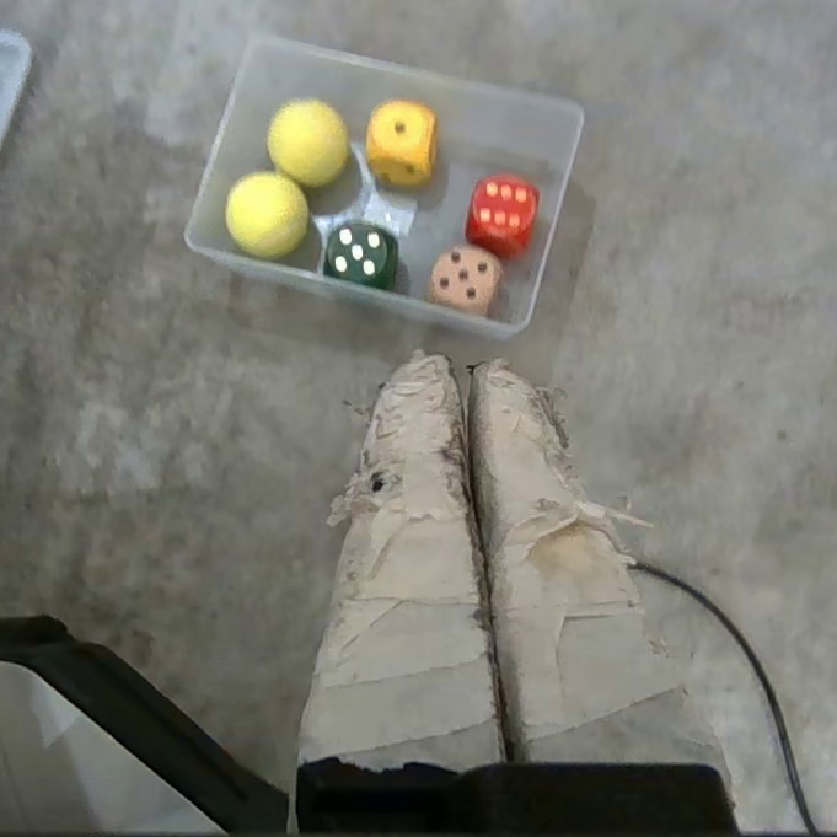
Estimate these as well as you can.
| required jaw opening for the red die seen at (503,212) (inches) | 2 |
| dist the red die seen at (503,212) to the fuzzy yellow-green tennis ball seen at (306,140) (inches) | 6 |
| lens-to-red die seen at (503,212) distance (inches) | 23 |
